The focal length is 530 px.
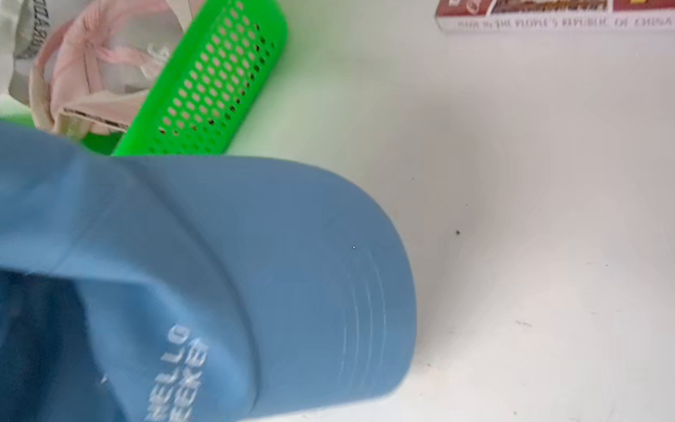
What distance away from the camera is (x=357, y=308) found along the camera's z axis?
8.43 inches

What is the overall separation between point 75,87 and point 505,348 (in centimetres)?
46.5

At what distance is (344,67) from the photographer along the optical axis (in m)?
0.40

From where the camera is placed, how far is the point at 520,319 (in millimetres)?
270

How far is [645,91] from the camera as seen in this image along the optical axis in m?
0.28

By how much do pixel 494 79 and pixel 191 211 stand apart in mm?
220

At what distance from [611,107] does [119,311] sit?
0.839ft

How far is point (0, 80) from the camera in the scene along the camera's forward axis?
539mm

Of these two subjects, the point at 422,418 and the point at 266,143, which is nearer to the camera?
the point at 422,418

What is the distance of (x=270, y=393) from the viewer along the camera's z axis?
20.1 cm

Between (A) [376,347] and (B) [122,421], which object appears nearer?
(B) [122,421]

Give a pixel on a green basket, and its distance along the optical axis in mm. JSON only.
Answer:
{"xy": [221, 72], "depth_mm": 395}

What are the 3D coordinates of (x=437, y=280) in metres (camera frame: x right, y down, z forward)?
(0.056, 0.036, 0.300)

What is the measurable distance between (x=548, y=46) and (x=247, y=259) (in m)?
0.23

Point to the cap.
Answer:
[57, 303]

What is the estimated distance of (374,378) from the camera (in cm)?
23.4

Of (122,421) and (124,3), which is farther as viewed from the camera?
(124,3)

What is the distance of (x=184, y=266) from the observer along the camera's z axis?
171mm

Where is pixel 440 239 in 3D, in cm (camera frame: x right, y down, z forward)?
(5.9, 1.5, 30.8)
